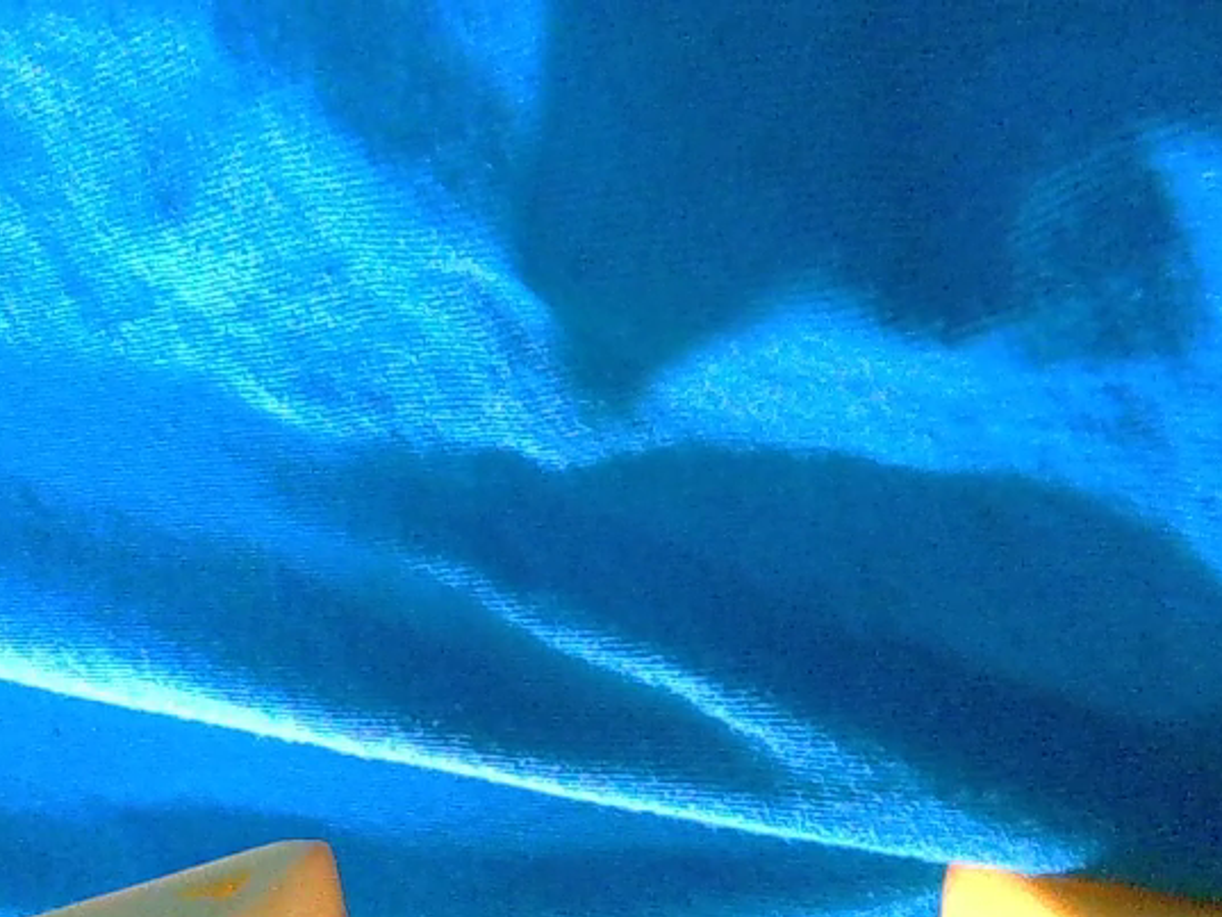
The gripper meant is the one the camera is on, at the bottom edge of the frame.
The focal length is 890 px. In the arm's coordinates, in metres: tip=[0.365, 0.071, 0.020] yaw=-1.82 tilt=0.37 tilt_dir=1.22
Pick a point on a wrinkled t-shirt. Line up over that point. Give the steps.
Wrinkled t-shirt: pixel (633, 524)
Spot straight below the gripper: (668, 848)
Gap right in the image ~ -0.004 m
Gap up in the image ~ 0.038 m
Image right, in the arm's axes = (cos(yaw), sin(yaw)) = (cos(-1.82), sin(-1.82)) = (-0.247, -0.969)
Image up, in the arm's axes = (-sin(yaw), cos(yaw)) = (0.969, -0.247)
Move = gap right * image right + gap up * image up = -0.004 * (-0.247, -0.969) + 0.038 * (0.969, -0.247) = (0.038, -0.006) m
Goal = tip + move = (0.365, 0.071) + (0.038, -0.006) = (0.403, 0.065) m
Distance to move = sqrt(0.038**2 + (-0.006)**2) = 0.038 m
Already lined up (within 0.02 m)? 0.038 >= 0.02, so no
